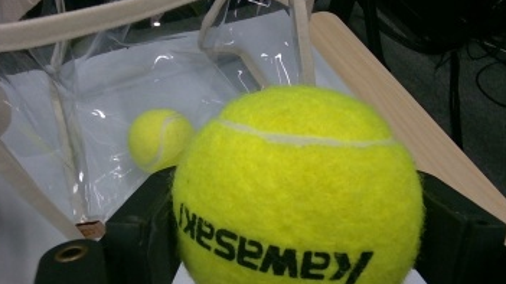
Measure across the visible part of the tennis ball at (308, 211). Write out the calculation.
Real size: about 6.0 cm
Edges: (173, 211), (423, 211)
Size in the image = 423 - 173 = 250 px
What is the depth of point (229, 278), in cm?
6.9
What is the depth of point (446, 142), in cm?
41.6
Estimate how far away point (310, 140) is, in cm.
6.7
